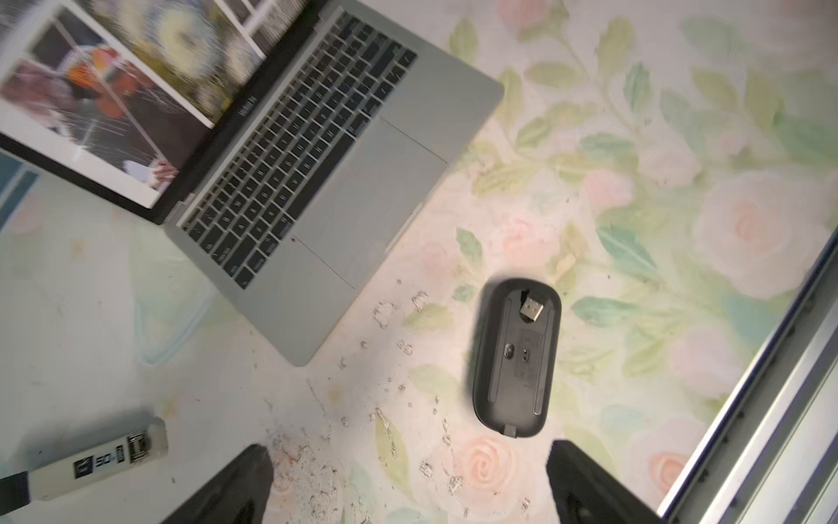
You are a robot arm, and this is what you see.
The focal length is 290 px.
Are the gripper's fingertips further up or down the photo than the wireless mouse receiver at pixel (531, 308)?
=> Down.
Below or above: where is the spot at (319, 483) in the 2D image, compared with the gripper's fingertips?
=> Below.
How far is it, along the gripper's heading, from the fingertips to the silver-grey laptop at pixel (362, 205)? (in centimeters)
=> Approx. 21.8 centimeters.
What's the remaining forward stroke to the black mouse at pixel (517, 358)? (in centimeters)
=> Approx. 11.3 centimeters.
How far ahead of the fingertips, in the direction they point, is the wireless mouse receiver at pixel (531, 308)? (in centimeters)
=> Approx. 13.1 centimeters.
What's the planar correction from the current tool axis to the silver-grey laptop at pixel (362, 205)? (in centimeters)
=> 4.5 centimeters to the left and 2.2 centimeters up.
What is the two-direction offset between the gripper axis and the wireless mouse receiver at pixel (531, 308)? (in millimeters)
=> 95 millimeters to the right and 33 millimeters down.
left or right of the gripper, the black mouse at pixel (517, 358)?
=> Right.
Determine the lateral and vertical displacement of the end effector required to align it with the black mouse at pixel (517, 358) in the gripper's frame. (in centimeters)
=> 8.2 centimeters to the right and 6.3 centimeters down.
